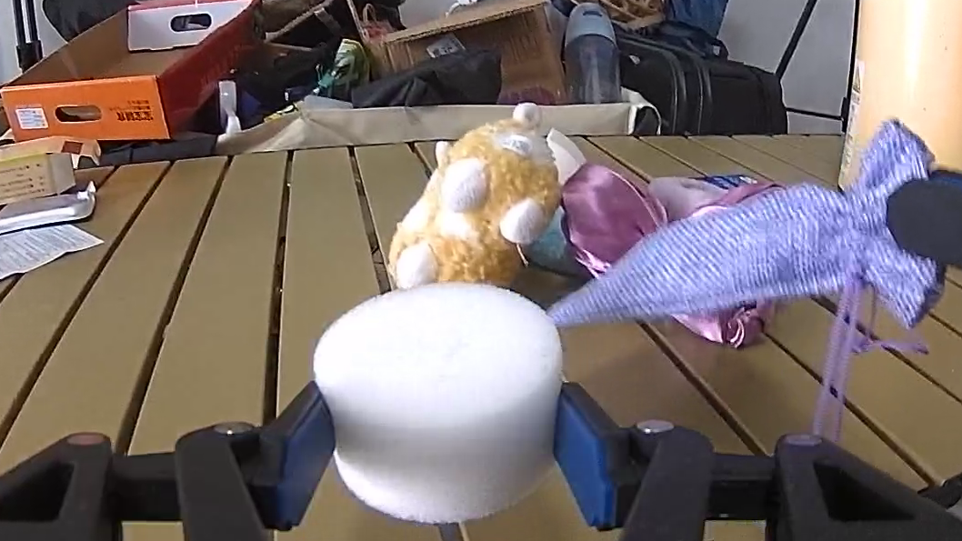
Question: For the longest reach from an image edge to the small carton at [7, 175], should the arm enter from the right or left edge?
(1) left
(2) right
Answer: 2

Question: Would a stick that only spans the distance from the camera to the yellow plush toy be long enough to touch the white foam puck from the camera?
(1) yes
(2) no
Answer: 1

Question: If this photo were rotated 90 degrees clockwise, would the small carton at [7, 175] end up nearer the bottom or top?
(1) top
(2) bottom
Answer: 1

